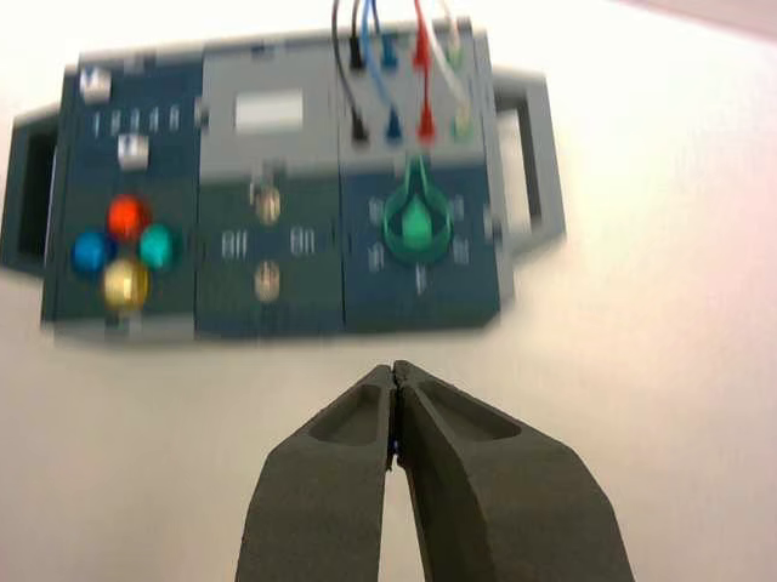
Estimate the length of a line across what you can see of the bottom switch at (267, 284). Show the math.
Actual span ≈ 2.7 cm
Opposite edges: (267, 261), (267, 302)
Span in pixels = 302 - 261 = 41 px
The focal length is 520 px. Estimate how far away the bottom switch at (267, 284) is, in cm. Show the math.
Distance = focal length × actual span / span in pixels = 520 × 2.7 / 41 = 34.2 cm
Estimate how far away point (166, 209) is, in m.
0.353
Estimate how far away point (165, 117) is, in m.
0.368
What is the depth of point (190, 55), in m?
0.377
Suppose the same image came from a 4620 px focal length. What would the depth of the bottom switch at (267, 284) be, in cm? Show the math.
Distance = focal length × actual span / span in pixels = 4620 × 2.7 / 41 = 304.2 cm
